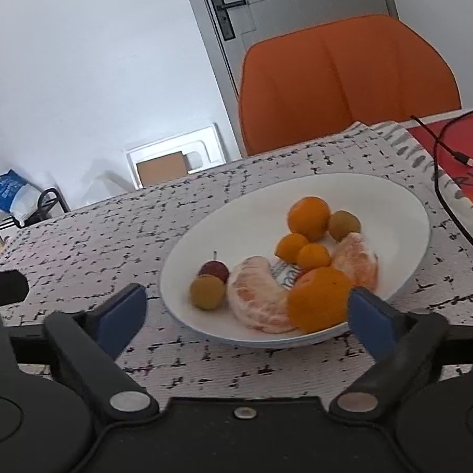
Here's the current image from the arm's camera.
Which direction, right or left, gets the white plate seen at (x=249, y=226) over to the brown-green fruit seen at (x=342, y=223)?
right

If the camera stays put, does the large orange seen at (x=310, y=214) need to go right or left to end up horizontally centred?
left

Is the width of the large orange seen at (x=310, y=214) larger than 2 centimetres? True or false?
true

